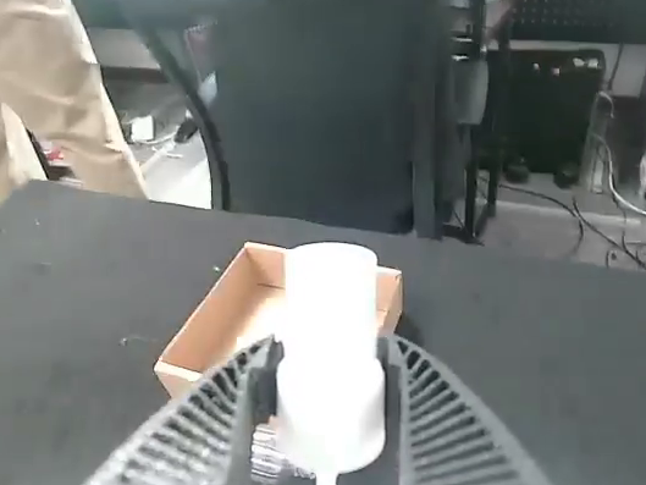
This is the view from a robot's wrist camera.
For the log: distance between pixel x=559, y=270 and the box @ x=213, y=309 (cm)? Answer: 29.6 cm
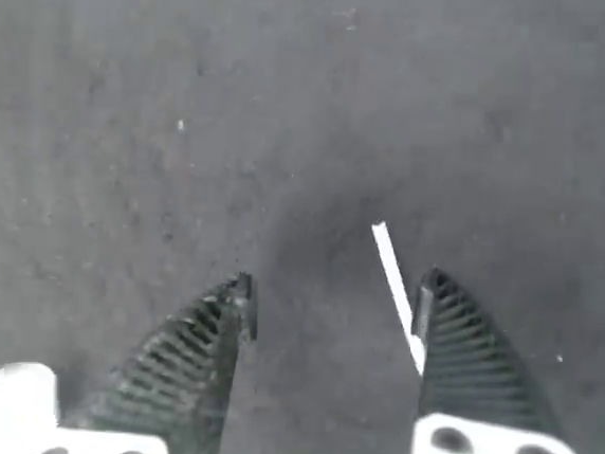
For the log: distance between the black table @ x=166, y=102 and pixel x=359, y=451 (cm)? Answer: 11.6 cm
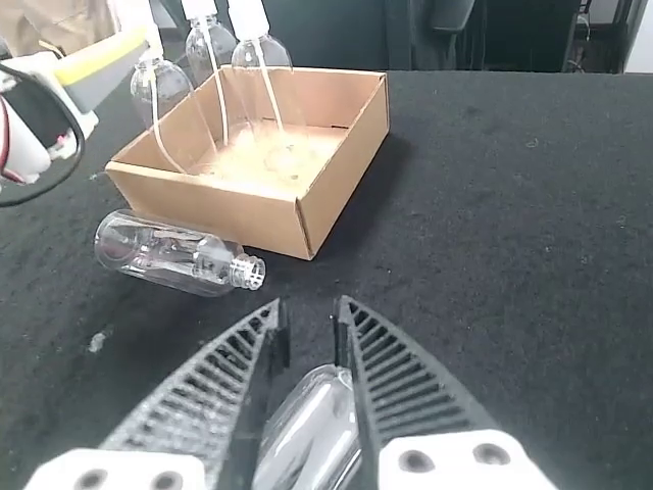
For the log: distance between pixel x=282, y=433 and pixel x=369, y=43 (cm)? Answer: 58.3 cm
